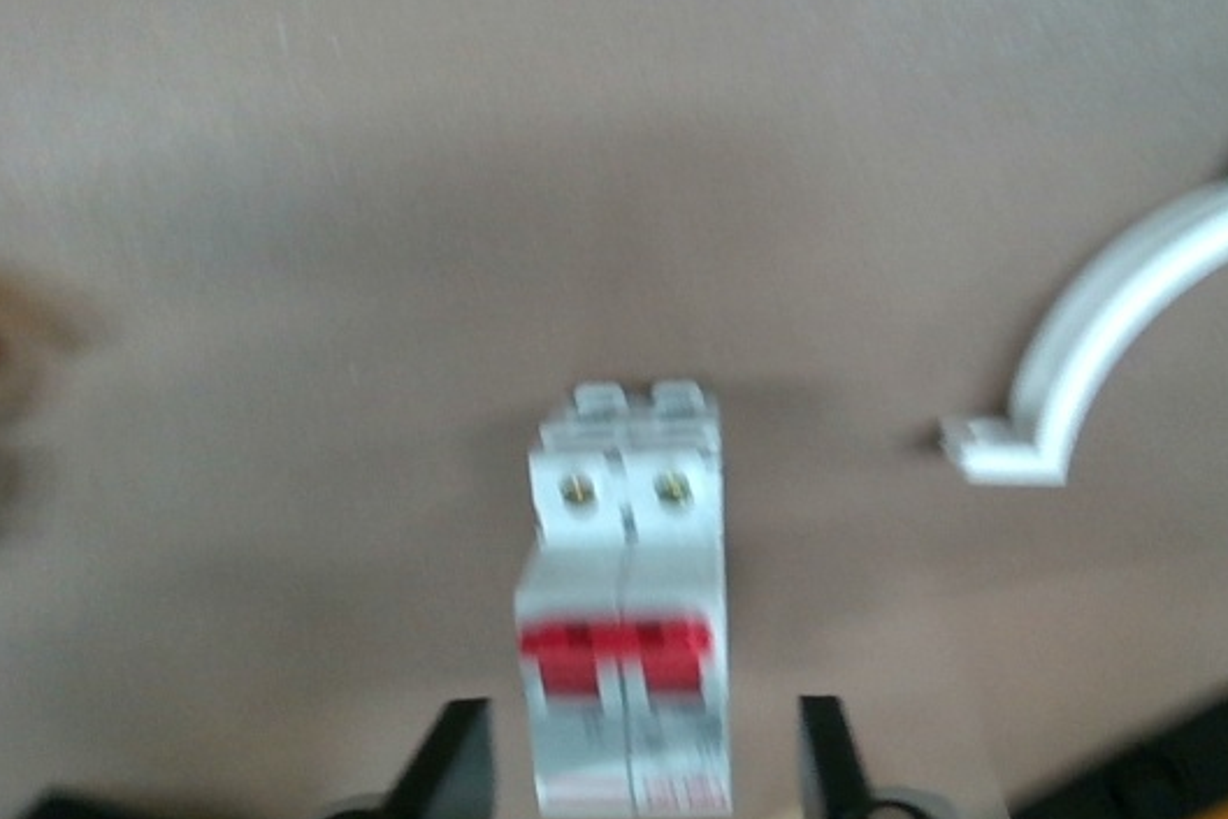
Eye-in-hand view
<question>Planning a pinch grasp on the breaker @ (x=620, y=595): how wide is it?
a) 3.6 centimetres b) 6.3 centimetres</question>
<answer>a)</answer>
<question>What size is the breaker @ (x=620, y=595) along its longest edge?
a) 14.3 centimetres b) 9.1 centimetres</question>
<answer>b)</answer>
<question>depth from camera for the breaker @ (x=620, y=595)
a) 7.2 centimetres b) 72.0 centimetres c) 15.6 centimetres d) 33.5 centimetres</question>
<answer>c)</answer>
